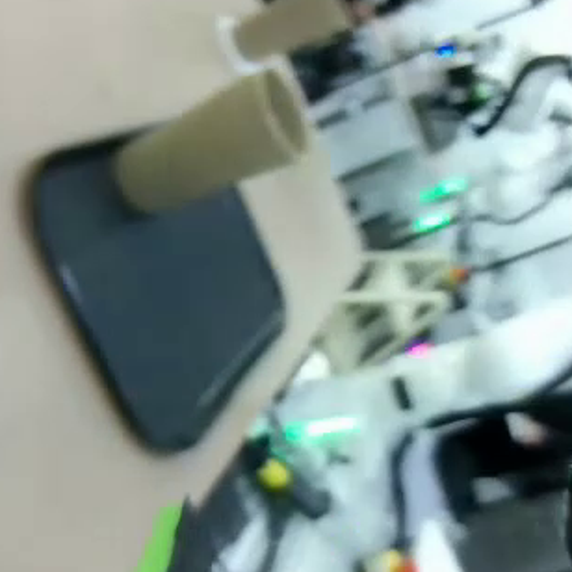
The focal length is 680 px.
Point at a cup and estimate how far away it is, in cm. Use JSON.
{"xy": [249, 129], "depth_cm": 51.7}
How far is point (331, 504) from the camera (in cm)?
100.6
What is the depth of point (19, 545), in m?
0.354
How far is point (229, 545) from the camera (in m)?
0.771
